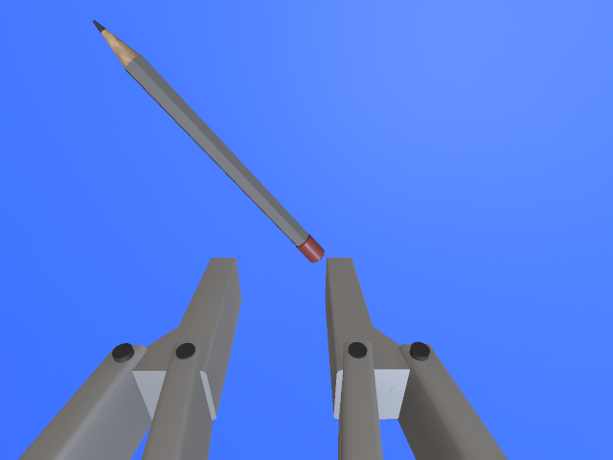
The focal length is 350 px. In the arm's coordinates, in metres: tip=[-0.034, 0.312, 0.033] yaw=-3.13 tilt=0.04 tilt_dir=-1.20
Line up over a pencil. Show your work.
Pencil: at (211, 144)
Where the gripper would land: (290, 205)
Gap right in the image ≈ -0.034 m
Gap up in the image ≈ 0.034 m
Image right, in the arm's axes = (cos(yaw), sin(yaw)) = (cos(-3.13), sin(-3.13)) = (-1.000, -0.012)
Image up, in the arm's axes = (-sin(yaw), cos(yaw)) = (0.012, -1.000)
Move = gap right × image right + gap up × image up = -0.034 × (-1.000, -0.012) + 0.034 × (0.012, -1.000) = (0.034, -0.034) m
New position = tip + move = (-0.034, 0.312) + (0.034, -0.034) = (0.000, 0.278) m
Length of the move = √(0.034² + (-0.034)²) = 0.048 m
Lined up to begin with (within 0.02 m)? 0.048 ≥ 0.02, so no
